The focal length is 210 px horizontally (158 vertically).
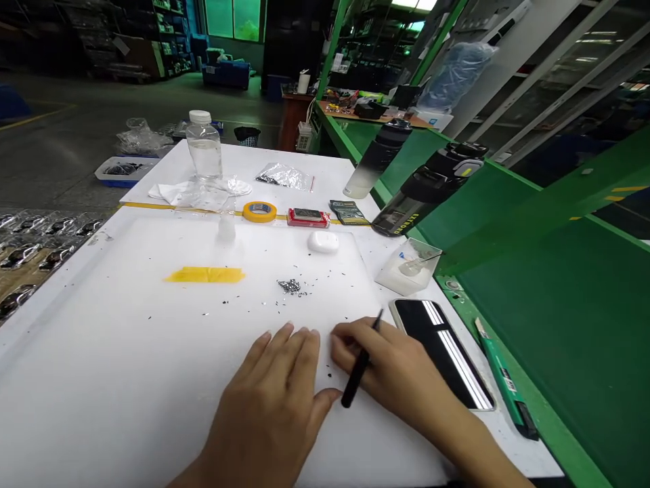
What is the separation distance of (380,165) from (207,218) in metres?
0.418

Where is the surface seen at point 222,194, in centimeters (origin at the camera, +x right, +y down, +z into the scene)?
(-24.1, -15.6, 45.4)

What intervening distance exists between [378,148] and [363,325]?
46.9cm

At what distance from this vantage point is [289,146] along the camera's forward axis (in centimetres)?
172.7

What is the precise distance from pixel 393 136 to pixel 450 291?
0.406m

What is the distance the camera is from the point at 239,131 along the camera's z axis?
1853 mm

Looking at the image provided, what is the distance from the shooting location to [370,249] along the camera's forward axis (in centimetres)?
44.7

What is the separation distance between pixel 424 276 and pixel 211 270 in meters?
0.333

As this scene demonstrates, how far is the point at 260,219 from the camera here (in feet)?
1.385

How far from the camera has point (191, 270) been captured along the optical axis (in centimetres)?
27.7

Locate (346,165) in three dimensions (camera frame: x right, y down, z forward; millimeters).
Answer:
(66, -357, 758)

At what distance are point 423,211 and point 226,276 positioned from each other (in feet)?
1.275

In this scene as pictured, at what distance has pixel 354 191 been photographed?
1.912ft

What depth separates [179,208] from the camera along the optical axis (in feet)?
1.261

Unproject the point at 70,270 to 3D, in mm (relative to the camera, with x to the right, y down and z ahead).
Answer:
(-378, 53, 238)

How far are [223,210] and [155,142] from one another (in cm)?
210.3

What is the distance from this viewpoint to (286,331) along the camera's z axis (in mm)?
244

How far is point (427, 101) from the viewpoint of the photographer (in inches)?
63.29
